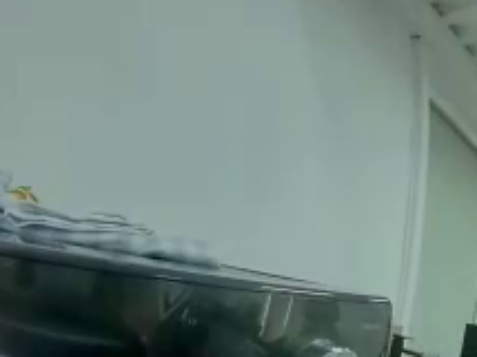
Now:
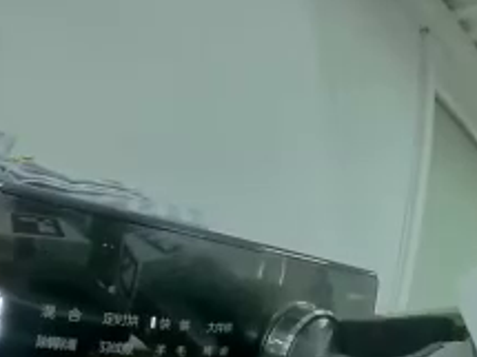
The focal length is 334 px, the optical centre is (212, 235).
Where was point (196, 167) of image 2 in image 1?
[195, 186]
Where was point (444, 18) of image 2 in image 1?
[435, 24]
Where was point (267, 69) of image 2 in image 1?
[261, 85]
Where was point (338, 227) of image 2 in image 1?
[339, 238]
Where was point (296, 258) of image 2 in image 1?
[305, 292]
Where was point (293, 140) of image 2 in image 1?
[291, 154]
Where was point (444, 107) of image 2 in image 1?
[439, 113]
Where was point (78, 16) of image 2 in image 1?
[71, 38]
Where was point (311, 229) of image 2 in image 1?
[312, 242]
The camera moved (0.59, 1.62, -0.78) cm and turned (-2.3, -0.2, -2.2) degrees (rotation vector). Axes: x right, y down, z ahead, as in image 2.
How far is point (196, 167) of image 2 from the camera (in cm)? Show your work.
Same point in image 1: (195, 186)
Lens distortion: small
With the camera's turn undone = (195, 186) rotated by (2.3, 0.2, 2.2) degrees = (198, 172)
Disparity in y = 172 - 167 = 5 px, too small to triangulate
Estimated depth ≈ 100.8 cm
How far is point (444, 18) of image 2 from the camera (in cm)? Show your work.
Same point in image 1: (435, 24)
Lens distortion: too large to triangulate
Estimated depth ≈ 164.7 cm
